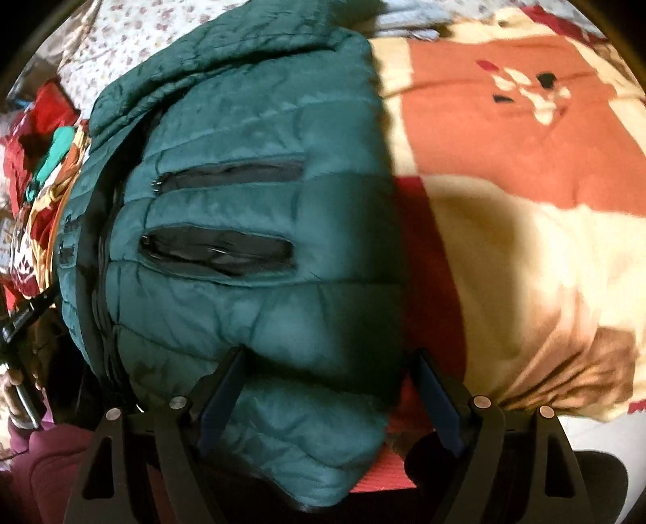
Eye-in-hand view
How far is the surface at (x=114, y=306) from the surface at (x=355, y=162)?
19.0 centimetres.
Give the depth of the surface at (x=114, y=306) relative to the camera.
13.8 centimetres.
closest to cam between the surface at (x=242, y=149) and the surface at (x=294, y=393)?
The surface at (x=294, y=393).
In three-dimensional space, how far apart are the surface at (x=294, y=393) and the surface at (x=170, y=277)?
9.3 centimetres.
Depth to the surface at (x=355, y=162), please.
10.2 centimetres.
